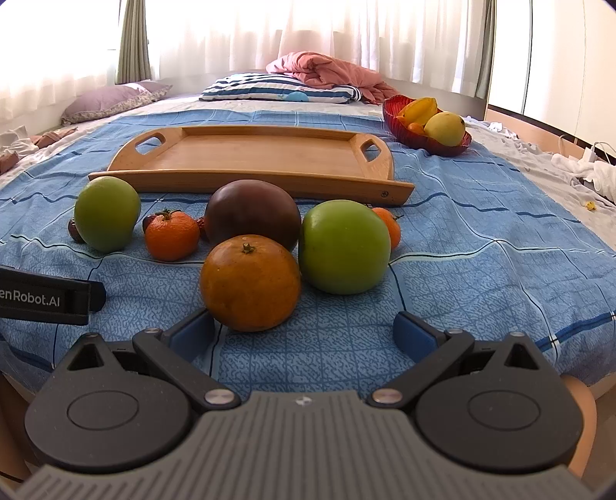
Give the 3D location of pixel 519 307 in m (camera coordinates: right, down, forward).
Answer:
(0.138, 0.041, 0.145)

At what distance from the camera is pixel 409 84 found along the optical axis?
59.71 inches

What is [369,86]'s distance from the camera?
4.353 ft

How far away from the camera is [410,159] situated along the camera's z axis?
0.42 meters

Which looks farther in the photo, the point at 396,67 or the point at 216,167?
the point at 396,67

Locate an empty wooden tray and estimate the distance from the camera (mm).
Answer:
(262,154), 390 mm

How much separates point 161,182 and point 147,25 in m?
1.87

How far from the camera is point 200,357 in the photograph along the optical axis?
4.98 inches

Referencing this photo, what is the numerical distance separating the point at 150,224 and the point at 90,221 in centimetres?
5.0

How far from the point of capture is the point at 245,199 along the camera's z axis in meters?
0.17

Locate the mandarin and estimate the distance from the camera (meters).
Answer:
[172, 235], 0.181 meters

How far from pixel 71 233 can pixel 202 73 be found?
175.2 cm

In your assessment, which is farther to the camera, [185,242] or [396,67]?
[396,67]

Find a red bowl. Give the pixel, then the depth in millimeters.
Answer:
(431,145), 514 millimeters

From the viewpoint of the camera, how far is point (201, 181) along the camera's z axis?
0.28 meters

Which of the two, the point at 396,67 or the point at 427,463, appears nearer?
the point at 427,463

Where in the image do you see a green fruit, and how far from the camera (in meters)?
(343, 252), 0.154 meters

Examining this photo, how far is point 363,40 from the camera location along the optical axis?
1.38 metres

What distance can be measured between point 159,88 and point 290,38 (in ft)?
2.78

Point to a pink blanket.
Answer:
(327,71)

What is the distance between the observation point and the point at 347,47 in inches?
56.86

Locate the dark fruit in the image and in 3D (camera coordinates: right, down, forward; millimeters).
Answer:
(252, 217), at (-31, -16, 168)

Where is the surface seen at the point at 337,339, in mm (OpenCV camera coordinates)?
(16, 49, 143)
